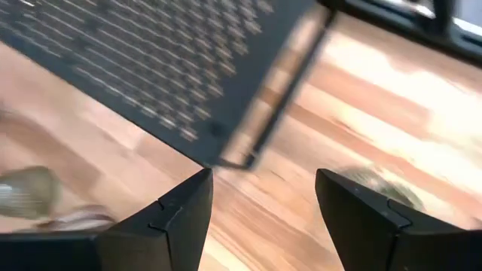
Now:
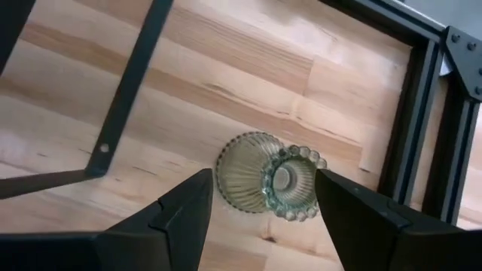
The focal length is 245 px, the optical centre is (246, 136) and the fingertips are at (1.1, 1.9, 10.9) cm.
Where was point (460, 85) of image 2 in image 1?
out of view
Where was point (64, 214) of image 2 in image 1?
[223, 191]
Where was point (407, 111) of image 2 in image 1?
out of view
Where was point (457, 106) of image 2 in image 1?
out of view
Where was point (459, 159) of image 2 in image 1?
out of view
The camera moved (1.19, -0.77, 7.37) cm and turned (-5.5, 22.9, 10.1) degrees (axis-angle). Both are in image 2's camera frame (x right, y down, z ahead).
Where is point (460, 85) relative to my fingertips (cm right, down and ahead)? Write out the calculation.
Same point in image 1: out of view, so can't triangulate
Estimated depth ~ 24.1 cm
Right of the camera ~ 21.4 cm
Down from the camera ~ -5.1 cm
From the fingertips = (right, down, depth) - fingertips = (21.4, -5.1, 24.1) - (1.1, 1.9, 10.9) = (20.3, -7.0, 13.2) cm
Would closing now pinch that exact spot? no
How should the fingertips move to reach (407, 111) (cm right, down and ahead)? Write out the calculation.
Same point in image 1: out of view, so can't triangulate
Estimated depth ~ 23.3 cm
Right of the camera ~ 15.5 cm
Down from the camera ~ -2.4 cm
From the fingertips = (right, down, depth) - fingertips = (15.5, -2.4, 23.3) - (1.1, 1.9, 10.9) = (14.4, -4.3, 12.4) cm
Would closing now pinch that exact spot? no
